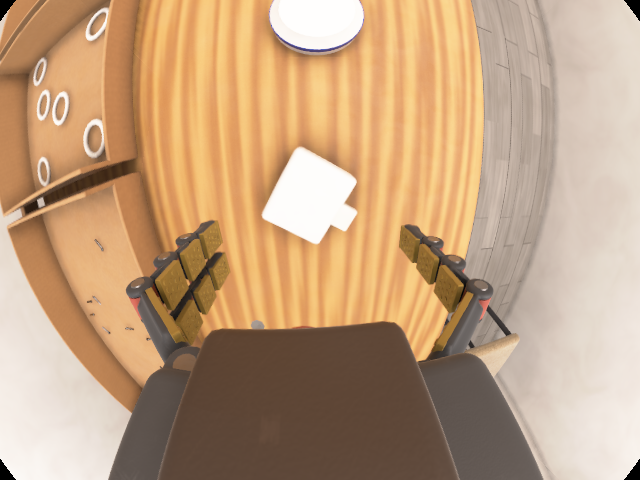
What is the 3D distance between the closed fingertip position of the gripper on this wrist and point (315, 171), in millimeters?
111

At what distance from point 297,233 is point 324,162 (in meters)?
0.09

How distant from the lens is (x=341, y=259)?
0.34m

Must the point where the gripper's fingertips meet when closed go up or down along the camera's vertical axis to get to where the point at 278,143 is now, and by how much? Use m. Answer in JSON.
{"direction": "up", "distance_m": 0.120}

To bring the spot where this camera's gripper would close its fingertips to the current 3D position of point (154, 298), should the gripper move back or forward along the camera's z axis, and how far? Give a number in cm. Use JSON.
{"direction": "back", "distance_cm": 9.3}

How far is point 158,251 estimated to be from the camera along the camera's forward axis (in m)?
0.31

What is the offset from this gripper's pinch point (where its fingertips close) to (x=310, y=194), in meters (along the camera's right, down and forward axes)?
(-0.005, -0.052, 0.092)

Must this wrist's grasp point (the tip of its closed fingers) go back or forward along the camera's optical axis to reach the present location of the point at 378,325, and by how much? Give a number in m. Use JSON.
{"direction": "back", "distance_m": 0.137}

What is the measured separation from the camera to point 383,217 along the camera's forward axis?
12.49 inches

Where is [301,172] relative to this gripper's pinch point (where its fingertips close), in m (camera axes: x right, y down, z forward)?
(-0.014, -0.075, 0.081)

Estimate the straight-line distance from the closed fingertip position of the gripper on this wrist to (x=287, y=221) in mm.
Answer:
112

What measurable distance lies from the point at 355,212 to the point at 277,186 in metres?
0.10

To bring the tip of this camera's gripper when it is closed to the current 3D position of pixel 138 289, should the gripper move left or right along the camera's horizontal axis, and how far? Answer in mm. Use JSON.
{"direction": "left", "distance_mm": 73}

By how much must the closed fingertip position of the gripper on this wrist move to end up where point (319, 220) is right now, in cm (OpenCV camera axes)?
(0.6, -2.4, 10.6)

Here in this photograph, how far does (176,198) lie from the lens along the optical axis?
0.29 meters

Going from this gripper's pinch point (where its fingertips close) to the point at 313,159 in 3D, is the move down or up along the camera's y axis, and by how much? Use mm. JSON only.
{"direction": "up", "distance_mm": 89}

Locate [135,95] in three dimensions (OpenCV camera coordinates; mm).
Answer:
(-267, -209, 216)

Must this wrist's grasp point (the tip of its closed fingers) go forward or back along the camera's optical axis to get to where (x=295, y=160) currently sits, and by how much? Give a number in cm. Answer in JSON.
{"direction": "forward", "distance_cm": 7.5}

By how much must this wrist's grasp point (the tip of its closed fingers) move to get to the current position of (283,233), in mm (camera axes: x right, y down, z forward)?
(-44, -10, 152)

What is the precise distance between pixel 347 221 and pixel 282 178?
3.61 inches
